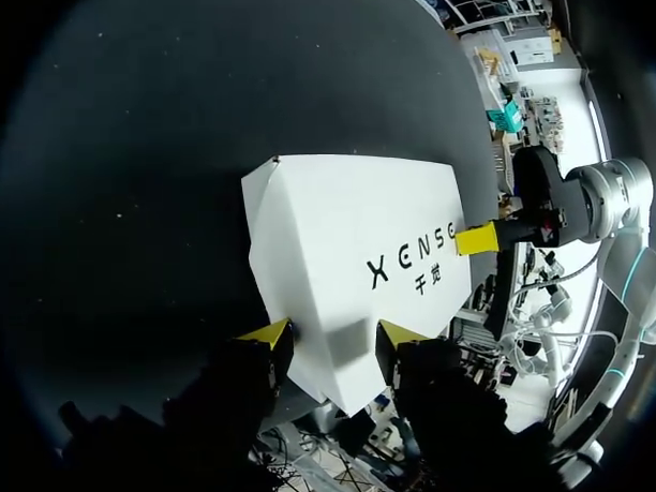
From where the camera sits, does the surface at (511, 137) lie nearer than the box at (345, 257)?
no

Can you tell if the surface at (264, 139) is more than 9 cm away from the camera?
yes

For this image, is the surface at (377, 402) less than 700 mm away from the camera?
no

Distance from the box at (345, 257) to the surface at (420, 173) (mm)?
101 mm

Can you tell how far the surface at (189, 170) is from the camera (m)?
0.10 m

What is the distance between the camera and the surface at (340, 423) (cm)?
82 cm

